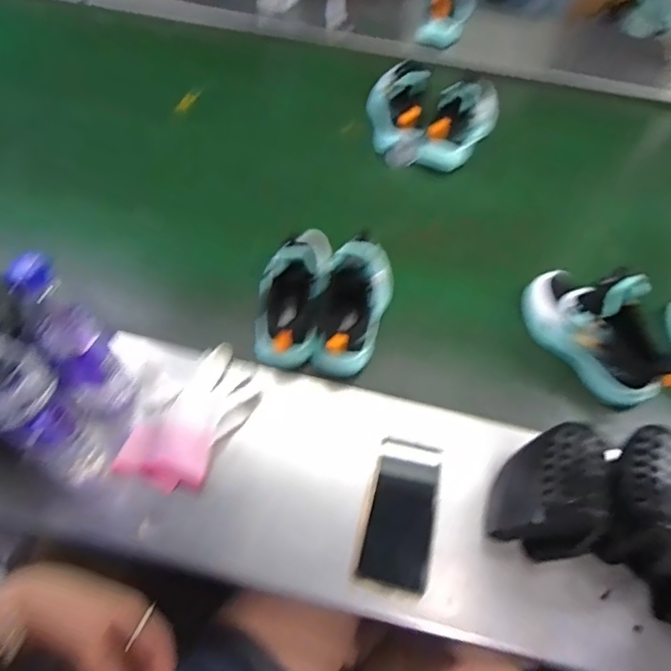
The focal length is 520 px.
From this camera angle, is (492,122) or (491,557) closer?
(491,557)

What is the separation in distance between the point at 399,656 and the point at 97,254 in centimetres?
66.6

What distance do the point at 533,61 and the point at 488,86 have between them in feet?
2.04

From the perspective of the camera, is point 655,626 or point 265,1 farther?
point 265,1

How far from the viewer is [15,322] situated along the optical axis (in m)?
0.53

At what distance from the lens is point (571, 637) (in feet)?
1.82

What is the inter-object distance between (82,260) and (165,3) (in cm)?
79.2

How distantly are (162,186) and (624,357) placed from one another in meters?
0.67

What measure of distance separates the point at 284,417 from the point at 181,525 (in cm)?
16.0

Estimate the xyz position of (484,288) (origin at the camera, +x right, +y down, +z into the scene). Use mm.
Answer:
(231, -73, 816)

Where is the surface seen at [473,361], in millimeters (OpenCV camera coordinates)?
(209, 38, 792)

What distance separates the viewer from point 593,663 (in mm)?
548

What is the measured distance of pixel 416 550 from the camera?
0.55 m

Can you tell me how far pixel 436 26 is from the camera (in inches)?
42.11

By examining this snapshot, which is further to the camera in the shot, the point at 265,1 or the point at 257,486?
the point at 265,1

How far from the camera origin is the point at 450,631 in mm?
530

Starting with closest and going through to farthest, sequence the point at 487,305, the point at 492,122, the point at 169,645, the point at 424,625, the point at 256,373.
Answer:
the point at 169,645 → the point at 424,625 → the point at 256,373 → the point at 487,305 → the point at 492,122

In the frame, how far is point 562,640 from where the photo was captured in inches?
21.91

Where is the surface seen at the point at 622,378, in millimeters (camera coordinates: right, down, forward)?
(358, 54, 654)

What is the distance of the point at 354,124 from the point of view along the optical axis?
0.97 meters

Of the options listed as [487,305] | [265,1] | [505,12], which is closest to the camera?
[487,305]

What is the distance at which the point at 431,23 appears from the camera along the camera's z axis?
3.484 ft

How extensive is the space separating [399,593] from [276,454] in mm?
191
